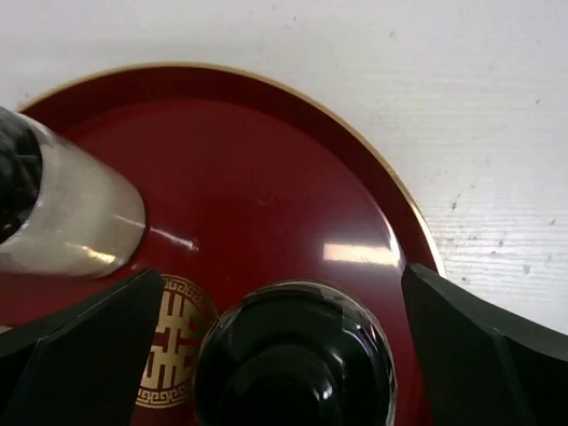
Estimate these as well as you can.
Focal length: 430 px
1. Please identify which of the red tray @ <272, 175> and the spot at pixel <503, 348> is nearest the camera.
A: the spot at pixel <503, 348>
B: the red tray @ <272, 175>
A
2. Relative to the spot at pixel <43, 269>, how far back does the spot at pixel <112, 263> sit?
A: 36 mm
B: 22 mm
A
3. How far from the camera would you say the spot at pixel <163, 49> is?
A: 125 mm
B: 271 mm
B
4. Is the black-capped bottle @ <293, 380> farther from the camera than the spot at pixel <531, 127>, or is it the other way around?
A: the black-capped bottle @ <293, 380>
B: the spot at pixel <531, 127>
B
